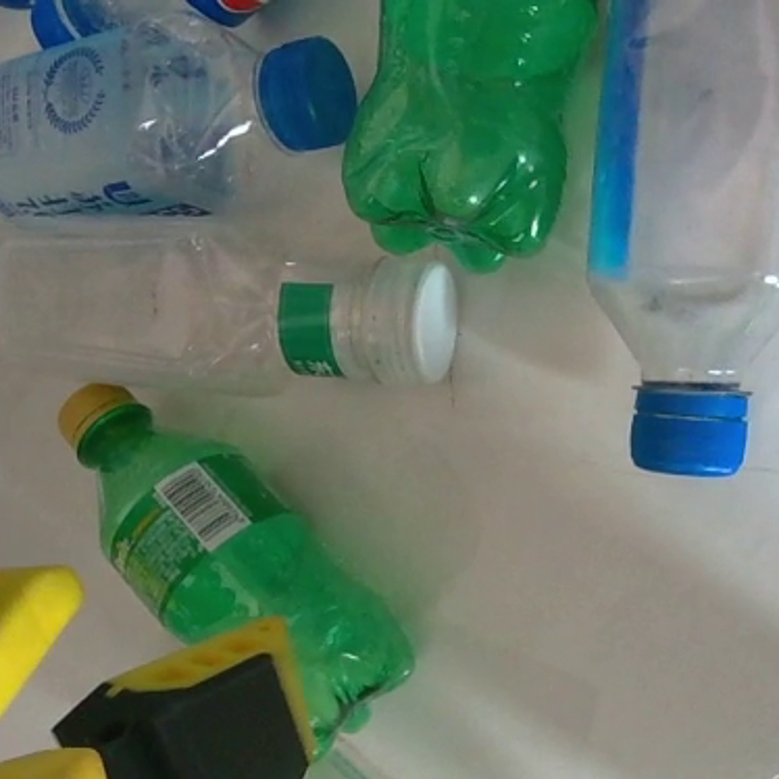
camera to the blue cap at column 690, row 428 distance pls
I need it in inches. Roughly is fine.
8 in
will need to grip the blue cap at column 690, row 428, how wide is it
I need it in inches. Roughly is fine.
1 in
